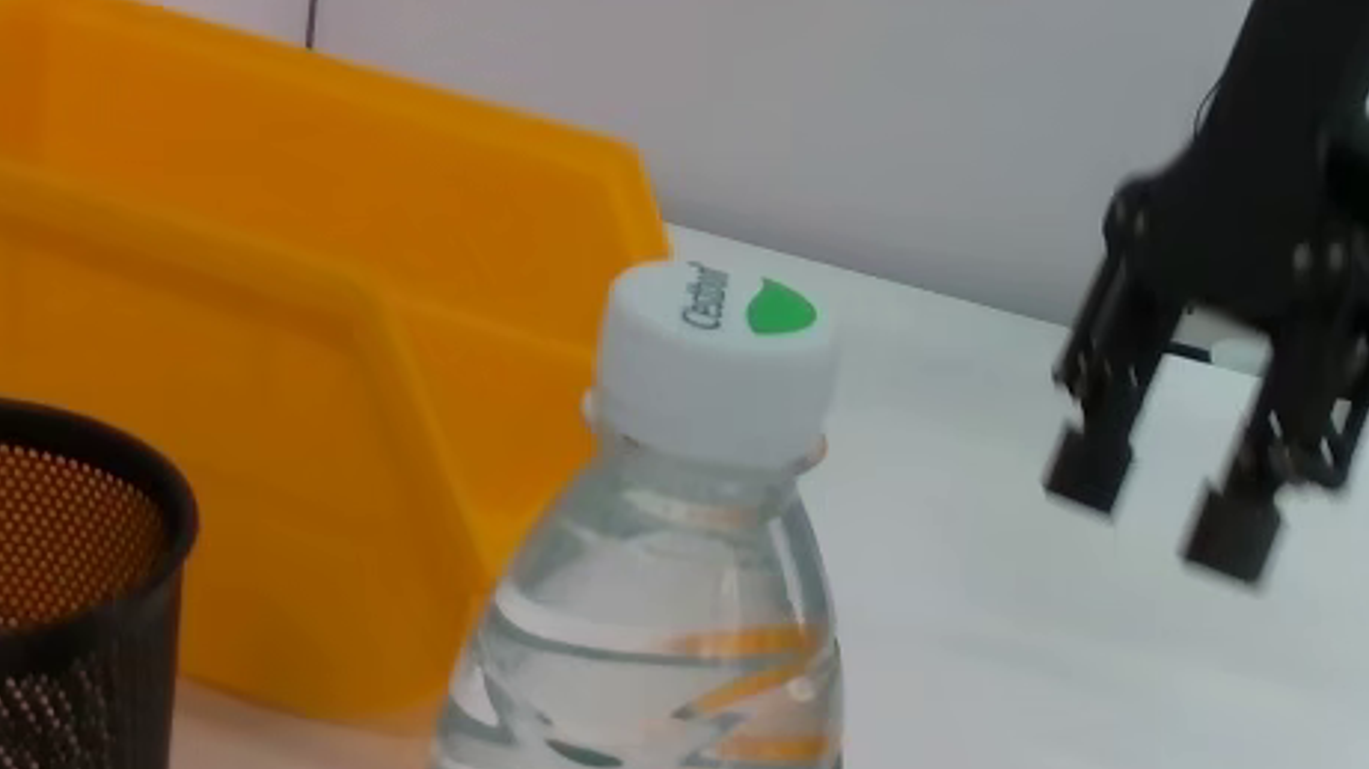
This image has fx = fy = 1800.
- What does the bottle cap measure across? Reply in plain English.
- Measured across, the bottle cap comes to 1.2 inches.
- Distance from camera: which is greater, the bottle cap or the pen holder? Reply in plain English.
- Comparing the pen holder and the bottle cap, the more distant object is the pen holder.
